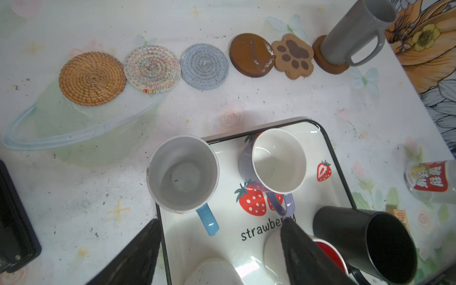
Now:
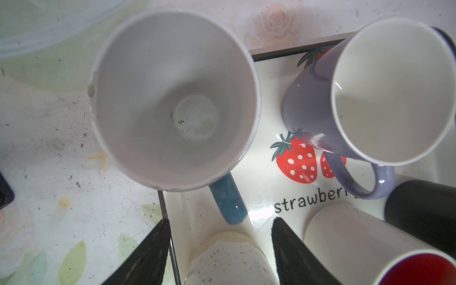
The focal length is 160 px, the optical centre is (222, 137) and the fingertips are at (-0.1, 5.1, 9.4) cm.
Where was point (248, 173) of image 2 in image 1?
[222, 212]
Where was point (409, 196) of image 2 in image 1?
[326, 218]
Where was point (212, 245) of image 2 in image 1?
[199, 266]
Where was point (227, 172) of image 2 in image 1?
[205, 203]
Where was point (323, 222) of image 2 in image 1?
[275, 243]
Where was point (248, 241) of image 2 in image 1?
[225, 261]
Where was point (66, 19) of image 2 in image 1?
[104, 122]
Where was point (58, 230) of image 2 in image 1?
[73, 278]
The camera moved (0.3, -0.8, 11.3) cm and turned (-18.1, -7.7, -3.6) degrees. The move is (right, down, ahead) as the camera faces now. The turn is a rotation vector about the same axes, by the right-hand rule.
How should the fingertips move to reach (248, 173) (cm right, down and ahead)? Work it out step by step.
Match in image 1: (222, 212)
Lens distortion: small, but non-square pixels can throw off triangulation
Estimated depth: about 18.6 cm
Right of the camera: about 3.1 cm
Down from the camera: about 4.0 cm
From the fingertips = (right, down, depth) - fingertips = (3.1, 4.0, 18.6) - (-0.1, 5.1, 9.4) = (3.2, -1.1, 9.2) cm
Between the fingers? no
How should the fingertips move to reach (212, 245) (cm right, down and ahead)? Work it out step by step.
Match in image 1: (199, 266)
Lens distortion: small
Corrected for the turn = (199, 266) rotated by (18.1, 7.7, 3.6) degrees = (218, 196)
Parallax in y = 196 - 245 = -49 px
Pixels from centre = 196 - 137 = 59 px
Depth = (focal length * move down - pixels from centre * move ahead) / parallax = (160 * (-0.8) - 59 * 11.3) / (-49) = (-128 - 666.7) / (-49) = -794.7 / (-49) = 16.2 cm
Right of the camera: about -1.0 cm
Down from the camera: about 10.3 cm
From the fingertips = (right, down, depth) - fingertips = (-1.0, 10.3, 16.2) - (-0.1, 5.1, 9.4) = (-0.9, 5.2, 6.8) cm
Between the fingers? no
